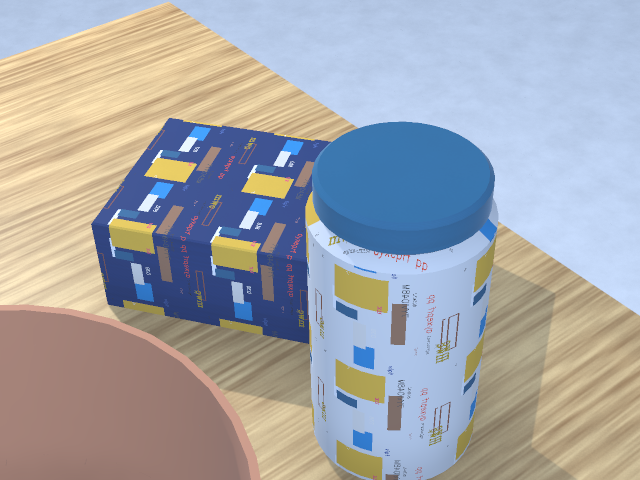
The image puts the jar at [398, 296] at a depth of 37.1 centimeters.
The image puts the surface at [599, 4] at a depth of 236.5 centimeters.
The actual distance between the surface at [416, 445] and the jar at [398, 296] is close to 8.7 centimeters.
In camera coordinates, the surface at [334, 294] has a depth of 38.5 centimeters.
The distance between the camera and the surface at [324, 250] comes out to 37.6 centimeters.
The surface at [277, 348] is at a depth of 51.5 centimeters.
